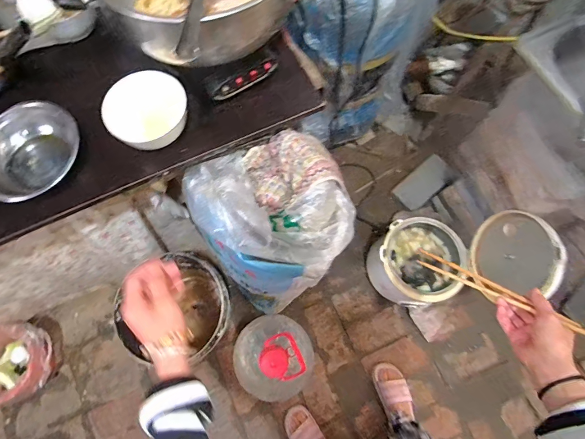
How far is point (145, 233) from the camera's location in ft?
2.989

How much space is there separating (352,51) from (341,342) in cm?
94.9

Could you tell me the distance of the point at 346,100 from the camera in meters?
1.027

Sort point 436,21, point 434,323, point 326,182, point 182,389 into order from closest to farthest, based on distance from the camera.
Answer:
point 182,389, point 326,182, point 436,21, point 434,323

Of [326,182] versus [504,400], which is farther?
[504,400]

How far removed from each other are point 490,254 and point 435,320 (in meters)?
0.370

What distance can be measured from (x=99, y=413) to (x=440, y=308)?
1264 millimetres

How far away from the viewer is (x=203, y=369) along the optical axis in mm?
1187

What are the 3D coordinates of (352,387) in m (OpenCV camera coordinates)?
(0.208, 0.593, 1.235)

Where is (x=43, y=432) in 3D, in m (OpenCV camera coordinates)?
(-0.821, 0.704, 1.070)

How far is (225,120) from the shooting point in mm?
658

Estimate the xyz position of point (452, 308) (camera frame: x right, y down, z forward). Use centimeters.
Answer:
(58.4, 32.6, 132.3)

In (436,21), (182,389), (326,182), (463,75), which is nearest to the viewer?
(182,389)

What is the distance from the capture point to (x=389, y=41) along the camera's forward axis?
0.944m

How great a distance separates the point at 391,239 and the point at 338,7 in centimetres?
69.5

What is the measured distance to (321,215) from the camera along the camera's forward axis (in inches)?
25.70

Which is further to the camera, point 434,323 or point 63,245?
point 434,323

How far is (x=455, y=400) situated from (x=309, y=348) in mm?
612

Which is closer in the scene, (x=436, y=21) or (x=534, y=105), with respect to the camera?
(x=534, y=105)

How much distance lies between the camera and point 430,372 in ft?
4.156

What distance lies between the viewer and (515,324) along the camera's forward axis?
0.561 m

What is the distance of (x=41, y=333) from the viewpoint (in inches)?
40.12

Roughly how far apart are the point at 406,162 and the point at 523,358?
3.542 feet
